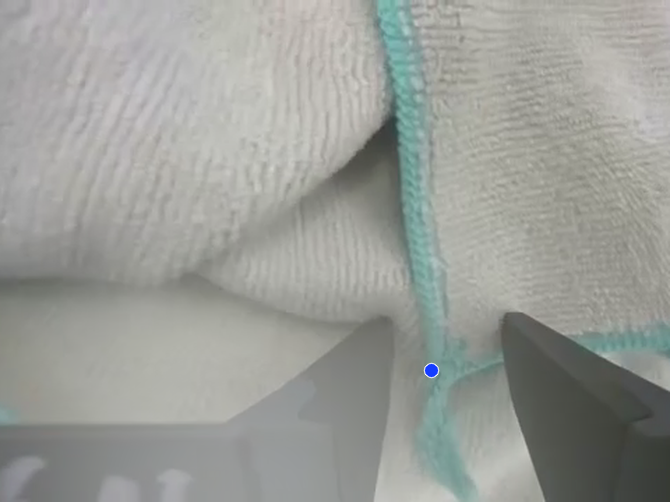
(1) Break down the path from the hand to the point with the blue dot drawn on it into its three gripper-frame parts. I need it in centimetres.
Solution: 0.3 left, 0.4 down and 0.9 back
